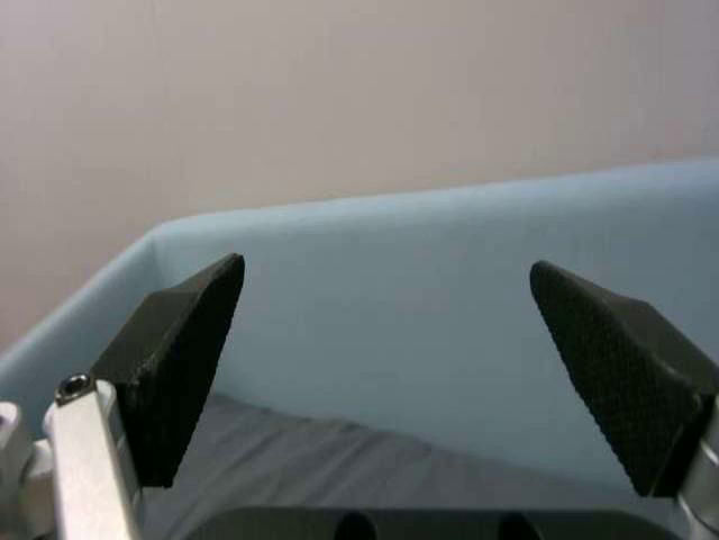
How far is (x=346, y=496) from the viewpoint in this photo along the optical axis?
1.856 feet

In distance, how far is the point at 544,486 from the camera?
1.810 feet

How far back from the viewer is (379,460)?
63.8 cm

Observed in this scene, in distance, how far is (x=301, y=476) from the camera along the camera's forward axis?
0.62 m
